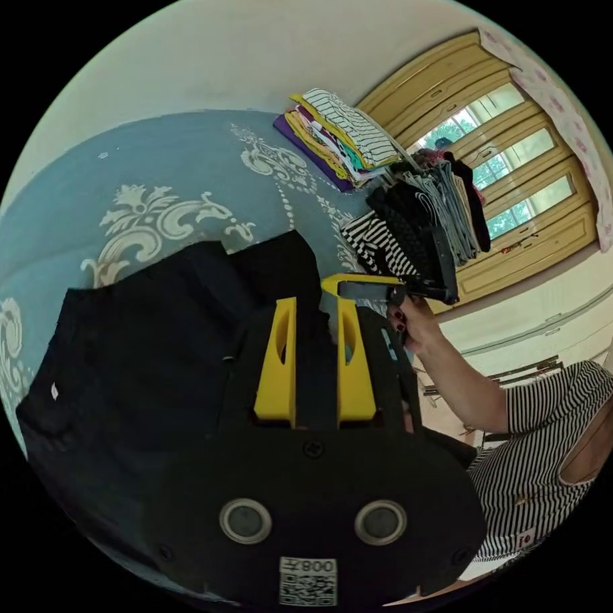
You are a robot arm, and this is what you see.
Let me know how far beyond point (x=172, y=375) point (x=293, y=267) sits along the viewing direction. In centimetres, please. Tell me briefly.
It's 12.9 cm deeper.

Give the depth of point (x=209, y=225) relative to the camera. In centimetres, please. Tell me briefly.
Around 25.0 cm.

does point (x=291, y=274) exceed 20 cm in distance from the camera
yep

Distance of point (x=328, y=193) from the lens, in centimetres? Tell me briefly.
About 47.1 cm from the camera.

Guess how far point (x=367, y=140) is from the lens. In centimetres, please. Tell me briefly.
The camera is 43.3 cm from point (x=367, y=140).

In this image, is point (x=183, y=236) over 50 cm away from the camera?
nope

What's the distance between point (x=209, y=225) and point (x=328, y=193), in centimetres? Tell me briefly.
Estimated: 36.0 cm.

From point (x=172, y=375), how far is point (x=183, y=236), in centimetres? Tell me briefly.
About 18.3 cm.

